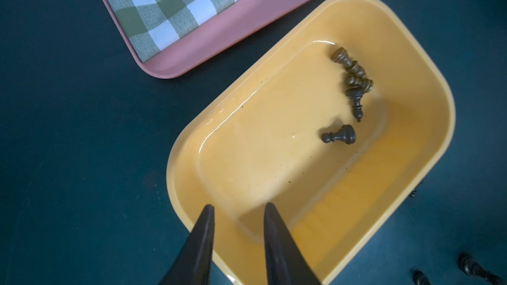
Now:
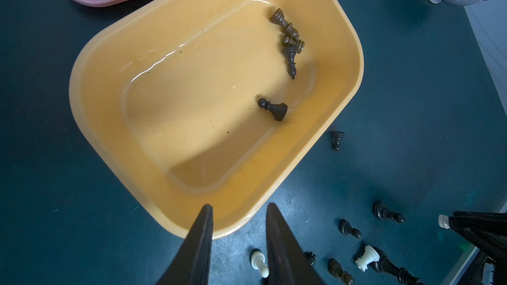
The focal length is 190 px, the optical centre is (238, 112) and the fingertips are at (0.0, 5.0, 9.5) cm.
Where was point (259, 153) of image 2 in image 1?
[321, 204]
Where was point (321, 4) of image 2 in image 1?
[395, 47]
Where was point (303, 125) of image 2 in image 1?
[373, 182]
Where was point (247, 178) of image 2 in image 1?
[313, 234]
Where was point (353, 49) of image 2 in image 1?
[438, 90]
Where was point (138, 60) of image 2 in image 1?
[209, 123]
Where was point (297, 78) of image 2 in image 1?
[363, 120]
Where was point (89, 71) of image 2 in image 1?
[179, 146]
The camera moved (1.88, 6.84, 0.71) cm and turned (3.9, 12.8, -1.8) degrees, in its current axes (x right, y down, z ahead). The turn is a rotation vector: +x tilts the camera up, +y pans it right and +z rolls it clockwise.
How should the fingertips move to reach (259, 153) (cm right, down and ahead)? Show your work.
Same point in image 1: (321, 204)
Lens distortion: small
With the camera's turn undone = (321, 204) rotated by (-3.9, -12.8, 1.8) degrees = (273, 216)
Shift in y = 216 - 153 = 63 px
Pixels from centre = 216 - 112 = 104 px
Depth = (focal length * move down - pixels from centre * move ahead) / shift = (190 * 6.84 - 104 * 0.71) / 63 = (1299.6 - 73.84) / 63 = 1225.76 / 63 = 19.5 cm
Right of the camera ≈ 2.1 cm
Down from the camera ≈ 4.0 cm
Offset = (right, down, depth) - fingertips = (2.1, 4.0, 19.5) - (0.0, 5.0, 9.5) = (2.1, -1.0, 10.0) cm
Between the fingers? no
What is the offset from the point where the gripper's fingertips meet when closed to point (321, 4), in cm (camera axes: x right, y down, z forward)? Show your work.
Same point in image 1: (395, 47)
Lens distortion: small
With the camera's turn undone = (395, 47) rotated by (-3.9, -12.8, 1.8) degrees = (333, 72)
Shift in y = 72 - 4 = 68 px
Pixels from centre = 72 - 112 = -40 px
Depth = (focal length * move down - pixels from centre * move ahead) / shift = (190 * 6.84 - (-40) * 0.71) / 68 = (1299.6 - (-28.4)) / 68 = 1328 / 68 = 19.5 cm
Right of the camera ≈ 8.5 cm
Down from the camera ≈ -10.4 cm
Offset = (right, down, depth) - fingertips = (8.5, -10.4, 19.5) - (0.0, 5.0, 9.5) = (8.5, -15.4, 10.0) cm
Between the fingers? no
